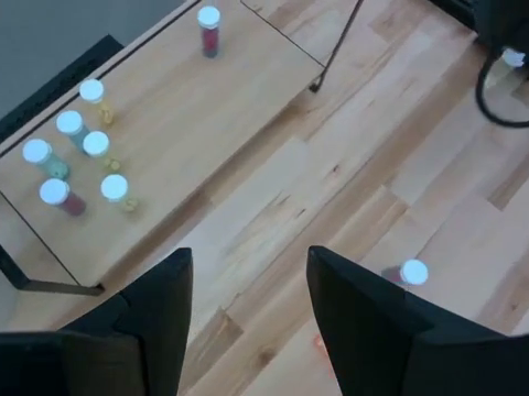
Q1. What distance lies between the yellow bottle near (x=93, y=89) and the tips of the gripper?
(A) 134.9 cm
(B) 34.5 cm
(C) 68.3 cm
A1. (B)

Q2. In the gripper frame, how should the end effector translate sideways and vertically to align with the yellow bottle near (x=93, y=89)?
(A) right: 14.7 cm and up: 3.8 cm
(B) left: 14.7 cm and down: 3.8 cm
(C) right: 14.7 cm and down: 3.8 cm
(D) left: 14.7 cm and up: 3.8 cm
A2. (D)

